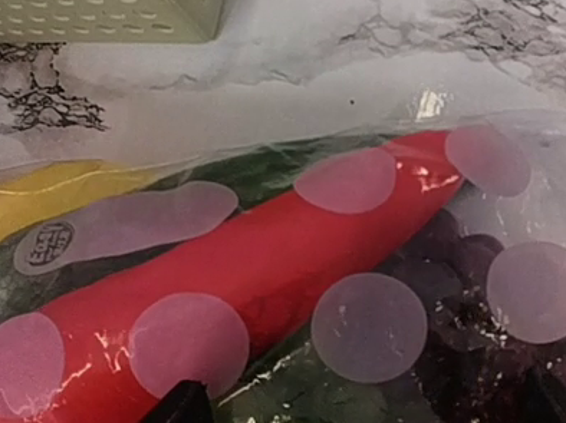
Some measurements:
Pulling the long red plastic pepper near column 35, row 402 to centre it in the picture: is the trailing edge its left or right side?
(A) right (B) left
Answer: B
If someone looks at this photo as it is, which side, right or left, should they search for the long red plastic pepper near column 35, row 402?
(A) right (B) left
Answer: B
